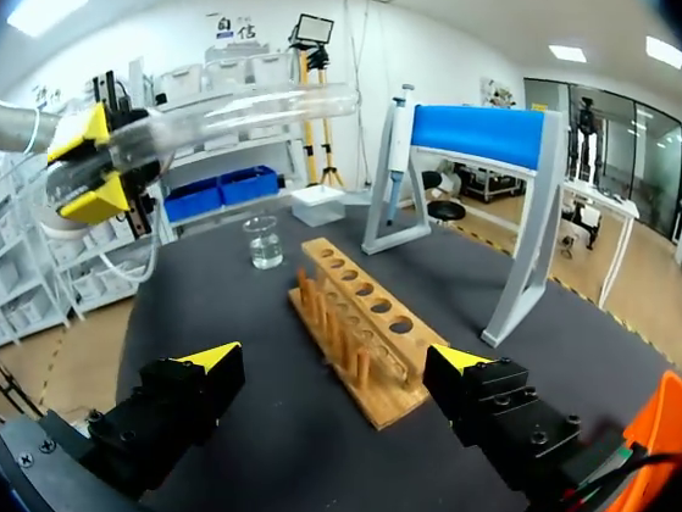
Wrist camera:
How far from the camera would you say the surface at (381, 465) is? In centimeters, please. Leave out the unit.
16.6
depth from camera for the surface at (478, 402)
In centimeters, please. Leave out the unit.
6.5
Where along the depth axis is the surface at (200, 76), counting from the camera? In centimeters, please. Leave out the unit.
122.6
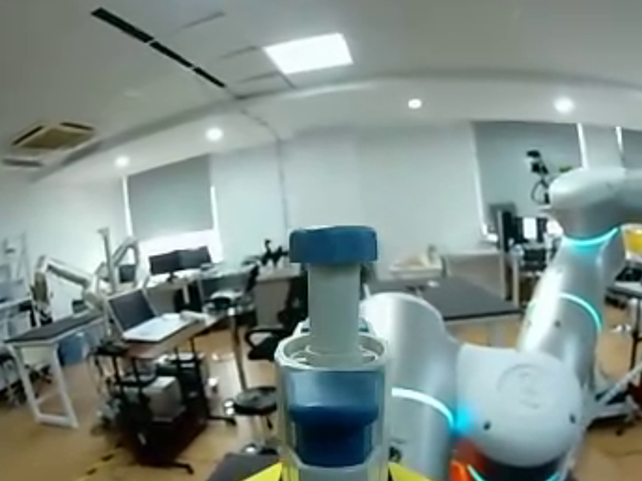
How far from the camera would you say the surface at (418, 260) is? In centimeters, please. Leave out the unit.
388.0
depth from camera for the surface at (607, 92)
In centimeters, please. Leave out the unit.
322.6
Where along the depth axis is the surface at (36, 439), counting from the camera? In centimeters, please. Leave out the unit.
217.6
